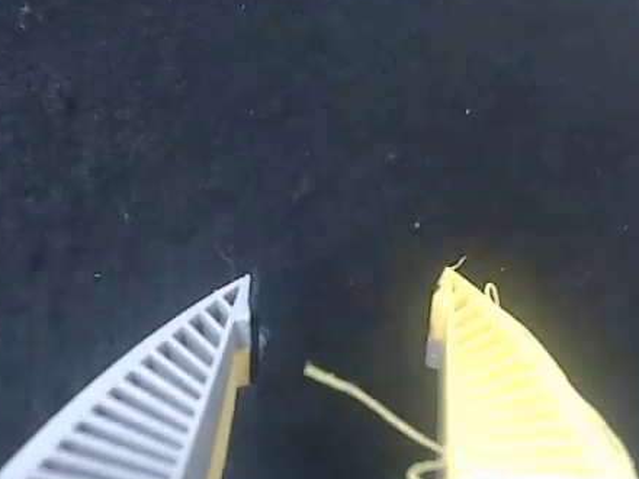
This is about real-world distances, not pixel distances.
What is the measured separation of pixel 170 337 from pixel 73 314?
76mm

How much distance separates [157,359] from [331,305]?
90mm

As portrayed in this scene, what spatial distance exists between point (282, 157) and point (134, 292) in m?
0.061

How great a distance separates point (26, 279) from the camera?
17.9 centimetres

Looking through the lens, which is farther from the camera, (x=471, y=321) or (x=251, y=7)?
(x=251, y=7)

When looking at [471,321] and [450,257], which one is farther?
[450,257]

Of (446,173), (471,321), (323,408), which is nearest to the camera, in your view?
(471,321)

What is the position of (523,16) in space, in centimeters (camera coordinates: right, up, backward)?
(8.0, 8.8, -25.4)

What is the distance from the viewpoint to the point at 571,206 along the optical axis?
0.222 m

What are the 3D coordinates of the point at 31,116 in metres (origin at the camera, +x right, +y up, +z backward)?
(-0.085, 0.036, -0.197)

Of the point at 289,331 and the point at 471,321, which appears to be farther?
the point at 289,331

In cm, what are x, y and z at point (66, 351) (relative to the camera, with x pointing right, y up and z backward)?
(-6.5, -2.9, -17.4)

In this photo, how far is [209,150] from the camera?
204 millimetres

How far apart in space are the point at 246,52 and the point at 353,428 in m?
0.126

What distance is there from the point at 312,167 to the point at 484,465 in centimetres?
13.4

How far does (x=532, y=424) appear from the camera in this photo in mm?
93

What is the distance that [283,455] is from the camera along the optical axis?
17.4 cm

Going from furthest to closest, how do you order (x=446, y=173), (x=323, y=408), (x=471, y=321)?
(x=446, y=173), (x=323, y=408), (x=471, y=321)

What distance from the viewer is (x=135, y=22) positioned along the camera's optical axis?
8.56 inches

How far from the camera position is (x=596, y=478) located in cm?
8.2

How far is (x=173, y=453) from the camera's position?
0.090 meters

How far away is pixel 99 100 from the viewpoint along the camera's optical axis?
20.3 cm
